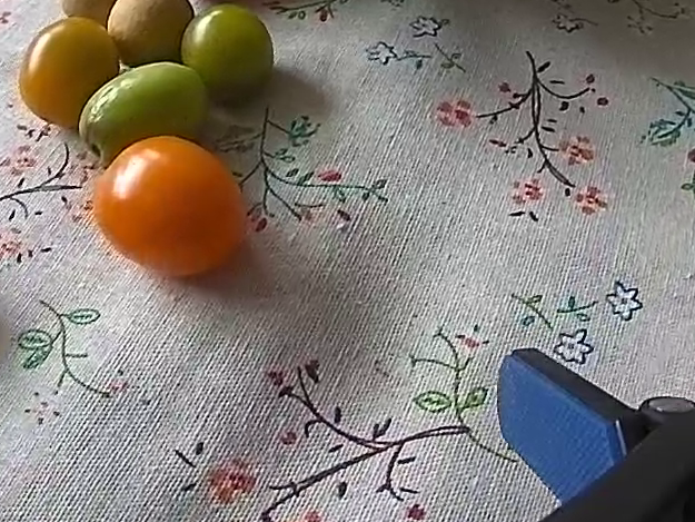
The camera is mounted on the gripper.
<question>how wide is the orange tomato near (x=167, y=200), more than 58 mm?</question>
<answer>no</answer>
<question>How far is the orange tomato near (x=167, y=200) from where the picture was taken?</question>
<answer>About 186 mm from the camera.</answer>
